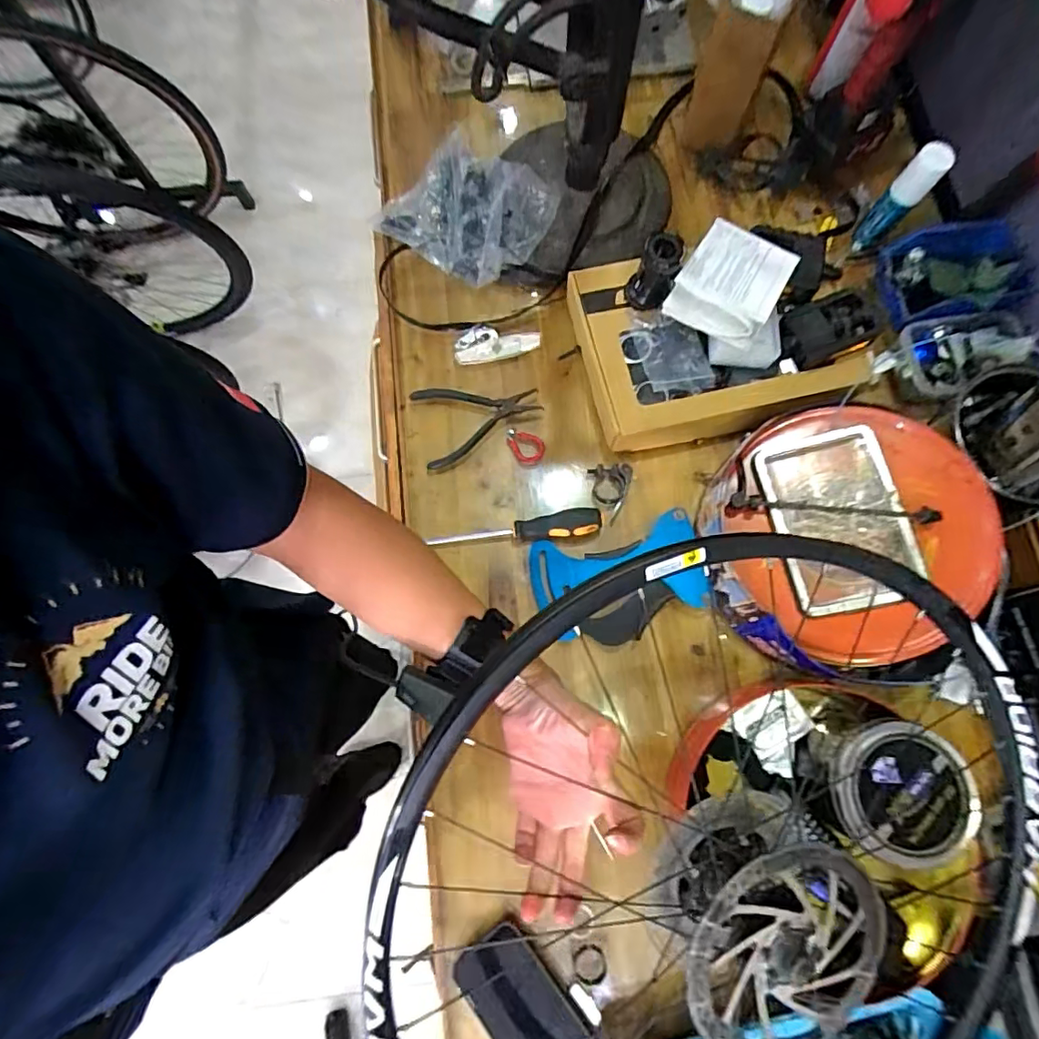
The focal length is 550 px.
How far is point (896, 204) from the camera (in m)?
0.677
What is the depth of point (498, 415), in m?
0.678
